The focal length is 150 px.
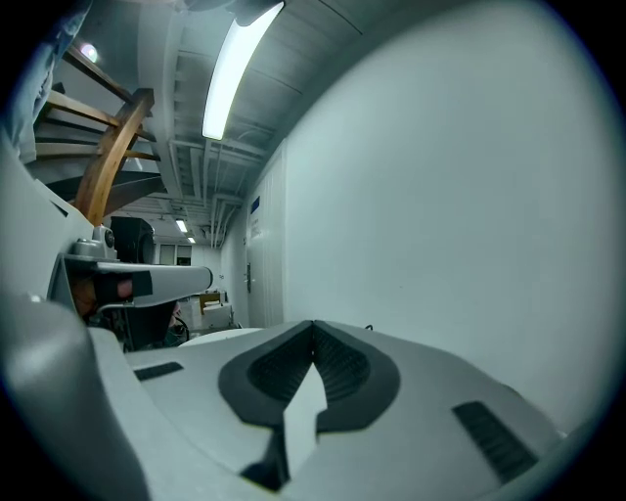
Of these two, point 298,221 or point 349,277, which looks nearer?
point 349,277

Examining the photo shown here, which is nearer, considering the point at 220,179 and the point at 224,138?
the point at 224,138

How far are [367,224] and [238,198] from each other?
84.49 inches

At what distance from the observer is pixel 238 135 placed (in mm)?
1186

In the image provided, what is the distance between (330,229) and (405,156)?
36.4 cm

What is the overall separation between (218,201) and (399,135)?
2.44m

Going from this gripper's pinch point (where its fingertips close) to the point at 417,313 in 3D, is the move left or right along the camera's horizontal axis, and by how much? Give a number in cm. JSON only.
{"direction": "right", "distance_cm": 26.8}

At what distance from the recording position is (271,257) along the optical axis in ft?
3.36

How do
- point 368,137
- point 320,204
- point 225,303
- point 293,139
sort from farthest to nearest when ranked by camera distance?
point 225,303 → point 293,139 → point 320,204 → point 368,137

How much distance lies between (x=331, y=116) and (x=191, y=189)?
251.4cm

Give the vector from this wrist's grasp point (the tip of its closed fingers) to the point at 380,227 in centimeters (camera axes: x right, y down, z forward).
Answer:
(20.3, -11.7, 30.5)

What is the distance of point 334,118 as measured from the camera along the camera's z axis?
582mm

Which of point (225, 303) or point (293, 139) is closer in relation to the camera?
point (293, 139)

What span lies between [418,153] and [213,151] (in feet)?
5.49

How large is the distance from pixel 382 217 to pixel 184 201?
2.94 metres

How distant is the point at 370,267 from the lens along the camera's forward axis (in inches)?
17.14

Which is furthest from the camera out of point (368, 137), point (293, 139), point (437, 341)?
point (293, 139)

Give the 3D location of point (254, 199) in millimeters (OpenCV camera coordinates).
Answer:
(-635, -534, 1471)

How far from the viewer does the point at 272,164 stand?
44.88 inches

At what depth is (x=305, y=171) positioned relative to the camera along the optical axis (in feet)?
2.44

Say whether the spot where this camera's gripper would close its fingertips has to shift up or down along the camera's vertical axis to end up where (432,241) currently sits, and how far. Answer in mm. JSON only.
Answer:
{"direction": "up", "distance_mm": 72}

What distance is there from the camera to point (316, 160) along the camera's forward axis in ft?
2.21

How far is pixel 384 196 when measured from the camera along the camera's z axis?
1.322 ft

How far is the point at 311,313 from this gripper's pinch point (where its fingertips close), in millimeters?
599

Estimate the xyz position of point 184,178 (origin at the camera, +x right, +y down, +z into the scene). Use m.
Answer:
(-1.929, -1.048, 1.648)

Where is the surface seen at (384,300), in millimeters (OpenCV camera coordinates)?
(203, 149, 389)

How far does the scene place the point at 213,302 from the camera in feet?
10.07
